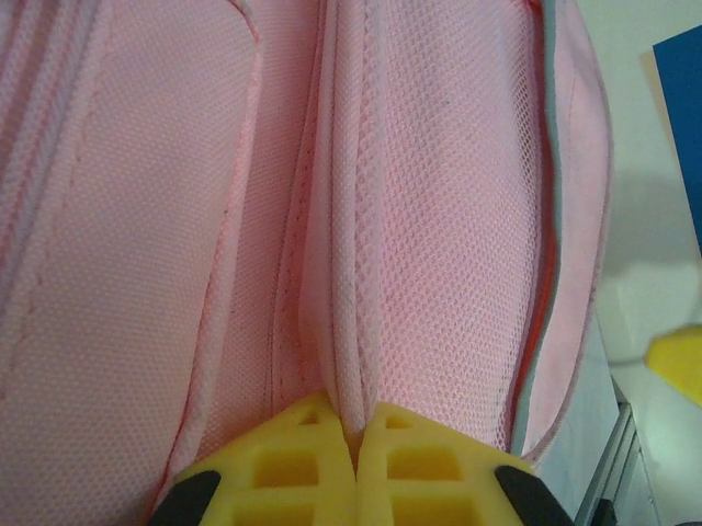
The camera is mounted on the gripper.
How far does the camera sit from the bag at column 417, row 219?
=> 10cm
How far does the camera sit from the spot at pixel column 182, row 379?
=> 7cm
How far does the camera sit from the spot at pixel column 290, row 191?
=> 10cm
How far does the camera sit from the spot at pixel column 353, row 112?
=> 8cm
